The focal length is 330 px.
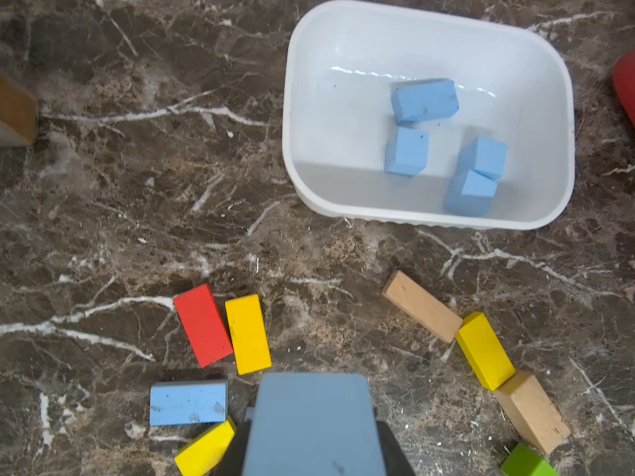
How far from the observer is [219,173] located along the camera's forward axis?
30.3cm

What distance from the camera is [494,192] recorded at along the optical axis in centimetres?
30.1

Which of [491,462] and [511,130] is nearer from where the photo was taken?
[491,462]

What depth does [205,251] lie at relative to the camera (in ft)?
0.956

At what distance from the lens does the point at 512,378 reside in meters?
0.296

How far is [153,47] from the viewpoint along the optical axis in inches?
12.28

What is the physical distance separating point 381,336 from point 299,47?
0.244 m

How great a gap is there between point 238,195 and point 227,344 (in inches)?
4.91

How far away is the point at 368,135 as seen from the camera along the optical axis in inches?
12.79

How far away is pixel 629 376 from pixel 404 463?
1.318 feet

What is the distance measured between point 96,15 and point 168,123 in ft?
0.382

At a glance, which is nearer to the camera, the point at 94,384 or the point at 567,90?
the point at 94,384

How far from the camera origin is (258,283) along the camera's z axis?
0.294 m

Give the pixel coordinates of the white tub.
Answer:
(293, 116)

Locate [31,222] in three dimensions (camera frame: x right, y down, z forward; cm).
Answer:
(-24.5, -1.2, 27.6)

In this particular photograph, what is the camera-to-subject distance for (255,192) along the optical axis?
1.001 feet

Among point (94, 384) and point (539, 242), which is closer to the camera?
point (94, 384)

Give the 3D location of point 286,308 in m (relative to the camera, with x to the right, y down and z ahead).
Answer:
(-0.028, 0.061, 0.294)
